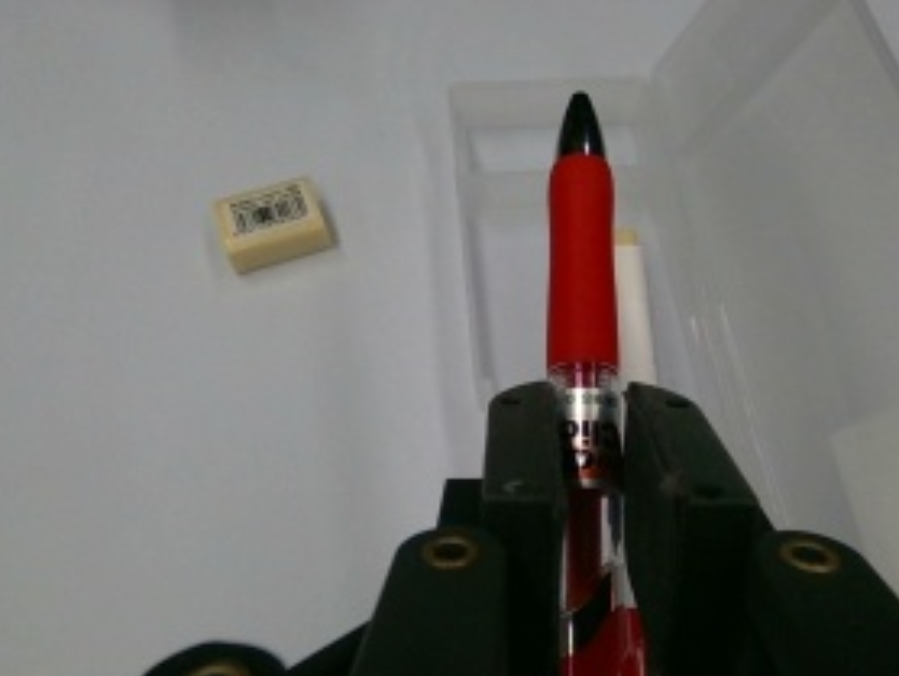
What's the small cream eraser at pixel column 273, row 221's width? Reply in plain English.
The small cream eraser at pixel column 273, row 221: about 3.3 centimetres.
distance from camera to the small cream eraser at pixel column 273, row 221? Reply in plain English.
Maybe 22.3 centimetres.
